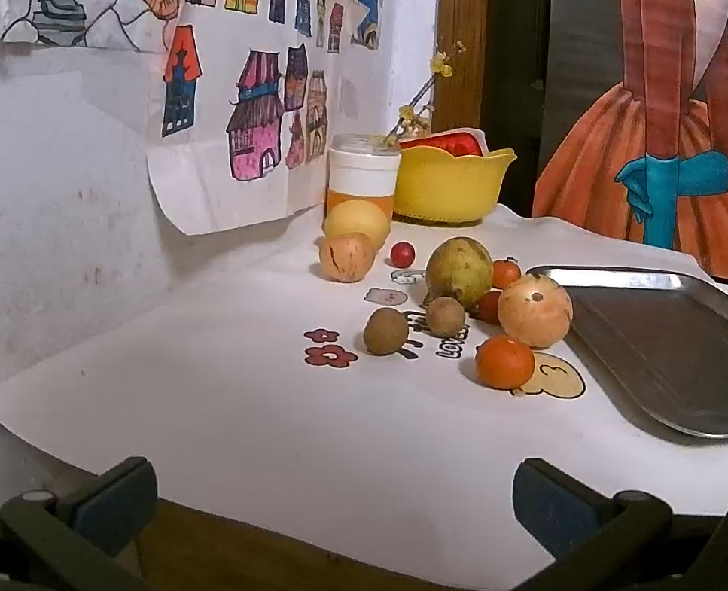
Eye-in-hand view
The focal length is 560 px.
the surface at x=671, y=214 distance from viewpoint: 100 cm
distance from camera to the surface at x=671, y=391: 32 cm
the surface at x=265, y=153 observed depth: 48 cm
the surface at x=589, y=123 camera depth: 99 cm
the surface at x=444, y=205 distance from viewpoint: 70 cm
